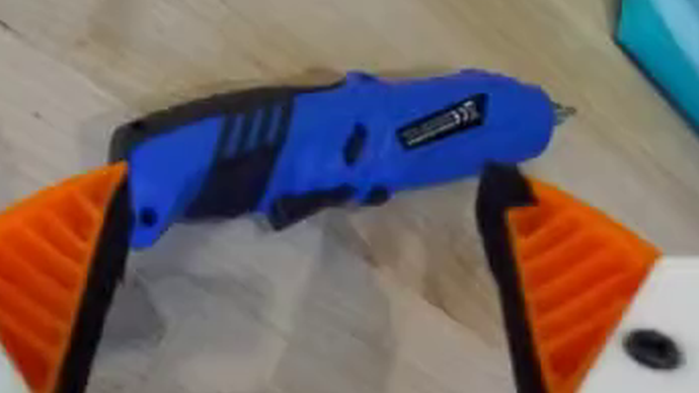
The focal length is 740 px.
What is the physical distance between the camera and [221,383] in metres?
0.282

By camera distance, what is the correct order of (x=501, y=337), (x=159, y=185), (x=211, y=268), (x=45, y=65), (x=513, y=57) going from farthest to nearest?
1. (x=513, y=57)
2. (x=501, y=337)
3. (x=211, y=268)
4. (x=45, y=65)
5. (x=159, y=185)

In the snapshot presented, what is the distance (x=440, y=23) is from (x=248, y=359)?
18.7 cm

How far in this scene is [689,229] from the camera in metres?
0.438

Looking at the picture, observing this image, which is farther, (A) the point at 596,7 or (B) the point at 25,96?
(A) the point at 596,7

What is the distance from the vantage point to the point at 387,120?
0.285 metres

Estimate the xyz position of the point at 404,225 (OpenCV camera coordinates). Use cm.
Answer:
(2.4, 1.3, 33.6)

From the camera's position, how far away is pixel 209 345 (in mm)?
282

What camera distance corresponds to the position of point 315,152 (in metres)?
0.270

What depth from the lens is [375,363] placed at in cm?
31.9

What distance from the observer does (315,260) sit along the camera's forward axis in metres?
0.310

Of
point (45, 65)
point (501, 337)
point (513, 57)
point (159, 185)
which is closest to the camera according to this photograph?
point (159, 185)

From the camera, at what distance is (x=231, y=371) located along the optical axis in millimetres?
285

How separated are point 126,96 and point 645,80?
0.994 ft

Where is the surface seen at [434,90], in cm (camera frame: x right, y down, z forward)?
(3.4, -4.3, 29.9)

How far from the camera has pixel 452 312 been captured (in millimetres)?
343

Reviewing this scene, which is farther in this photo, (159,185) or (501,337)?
(501,337)

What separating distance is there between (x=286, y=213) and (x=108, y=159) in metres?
0.068

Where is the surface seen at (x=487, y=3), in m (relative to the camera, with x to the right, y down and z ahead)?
(0.070, -0.100, 0.383)

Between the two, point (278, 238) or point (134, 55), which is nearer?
point (134, 55)

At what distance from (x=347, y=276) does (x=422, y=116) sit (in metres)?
0.076

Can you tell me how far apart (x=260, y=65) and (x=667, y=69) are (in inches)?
9.61

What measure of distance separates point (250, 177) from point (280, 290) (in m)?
0.061
